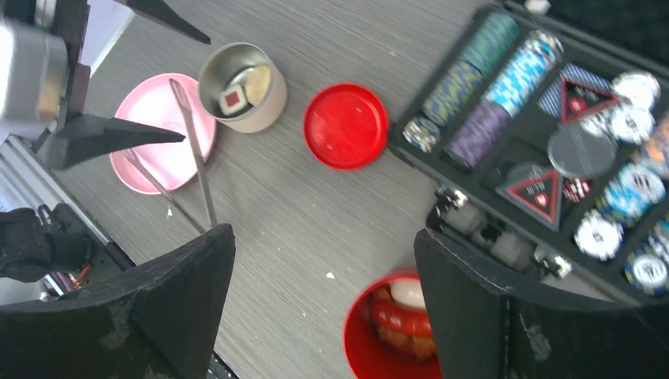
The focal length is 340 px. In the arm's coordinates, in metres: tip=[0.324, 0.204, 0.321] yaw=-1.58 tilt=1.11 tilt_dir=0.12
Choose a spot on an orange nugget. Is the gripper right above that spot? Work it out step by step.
Orange nugget: at (410, 343)
Going straight down, the gripper lands at: (387, 257)
Gap right in the image ≈ 0.026 m
Gap up in the image ≈ -0.097 m
Image right, in the arm's axes = (cos(yaw), sin(yaw)) = (cos(-1.58), sin(-1.58)) = (-0.009, -1.000)
Image up, in the arm's axes = (-sin(yaw), cos(yaw)) = (1.000, -0.009)
Move = gap right * image right + gap up * image up = 0.026 * (-0.009, -1.000) + (-0.097) * (1.000, -0.009) = (-0.097, -0.025) m
New position = tip + move = (0.324, 0.204) + (-0.097, -0.025) = (0.227, 0.179) m
Distance to move = sqrt((-0.097)^2 + (-0.025)^2) = 0.100 m
Lined up (within 0.02 m)? 0.100 >= 0.02, so no
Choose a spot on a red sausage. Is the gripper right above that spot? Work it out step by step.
Red sausage: at (398, 316)
Going straight down, the gripper lands at: (387, 257)
Gap right in the image ≈ 0.016 m
Gap up in the image ≈ -0.065 m
Image right, in the arm's axes = (cos(yaw), sin(yaw)) = (cos(-1.58), sin(-1.58)) = (-0.009, -1.000)
Image up, in the arm's axes = (-sin(yaw), cos(yaw)) = (1.000, -0.009)
Move = gap right * image right + gap up * image up = 0.016 * (-0.009, -1.000) + (-0.065) * (1.000, -0.009) = (-0.065, -0.015) m
New position = tip + move = (0.324, 0.204) + (-0.065, -0.015) = (0.259, 0.189) m
Distance to move = sqrt((-0.065)^2 + (-0.015)^2) = 0.067 m
Lined up (within 0.02 m)? 0.067 >= 0.02, so no
